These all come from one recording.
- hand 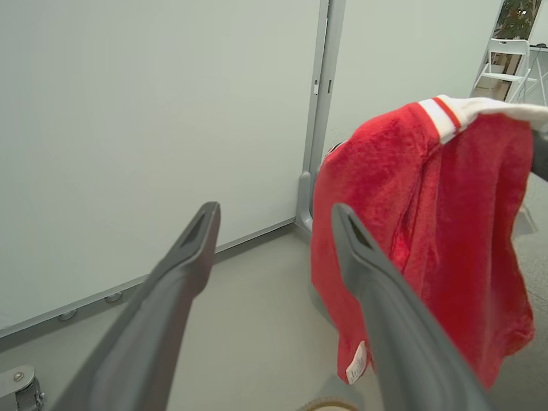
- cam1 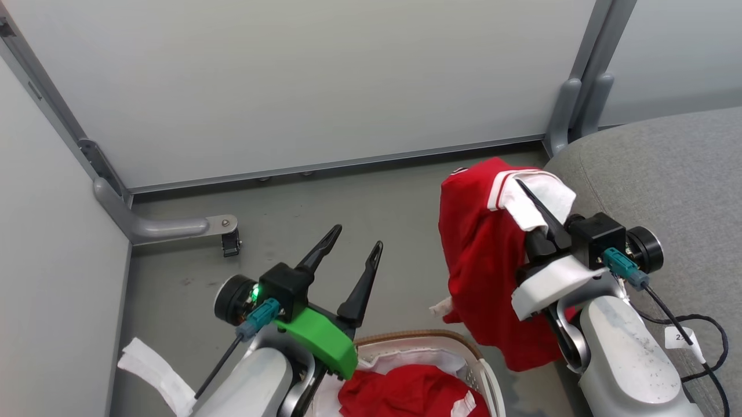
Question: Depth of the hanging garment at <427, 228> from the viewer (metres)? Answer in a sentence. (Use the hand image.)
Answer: The range from the camera to the hanging garment at <427, 228> is 0.174 metres.

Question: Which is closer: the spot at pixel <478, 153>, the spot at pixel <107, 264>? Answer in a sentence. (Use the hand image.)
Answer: In the depth comparison of the spot at pixel <478, 153> and the spot at pixel <107, 264>, the closer one is the spot at pixel <478, 153>.

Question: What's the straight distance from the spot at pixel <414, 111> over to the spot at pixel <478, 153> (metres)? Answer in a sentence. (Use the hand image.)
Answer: A straight line from the spot at pixel <414, 111> to the spot at pixel <478, 153> would be 0.045 metres long.

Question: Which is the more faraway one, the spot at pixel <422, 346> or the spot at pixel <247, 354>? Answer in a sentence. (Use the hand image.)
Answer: Comparing how far the spot at pixel <422, 346> and the spot at pixel <247, 354> are from the camera, the farther is the spot at pixel <247, 354>.

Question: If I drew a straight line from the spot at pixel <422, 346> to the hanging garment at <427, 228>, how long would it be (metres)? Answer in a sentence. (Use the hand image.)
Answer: A straight line from the spot at pixel <422, 346> to the hanging garment at <427, 228> would be 0.134 metres long.

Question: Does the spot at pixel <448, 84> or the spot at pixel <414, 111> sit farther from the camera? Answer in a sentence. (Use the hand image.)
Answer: In terms of distance to the camera, between the spot at pixel <448, 84> and the spot at pixel <414, 111> the larger belongs to the spot at pixel <448, 84>.

